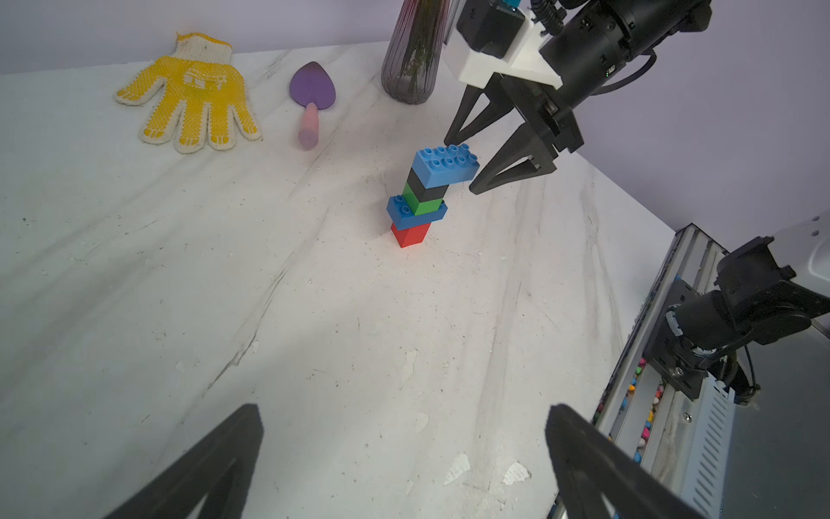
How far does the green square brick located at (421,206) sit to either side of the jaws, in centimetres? 1.3 centimetres to the right
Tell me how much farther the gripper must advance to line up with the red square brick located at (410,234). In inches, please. 10.3 inches
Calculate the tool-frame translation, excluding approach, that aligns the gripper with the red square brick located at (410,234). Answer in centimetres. 0.1 centimetres to the right / 4.9 centimetres down
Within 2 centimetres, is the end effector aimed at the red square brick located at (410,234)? no
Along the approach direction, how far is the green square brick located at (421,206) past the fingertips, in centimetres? 24.0 centimetres
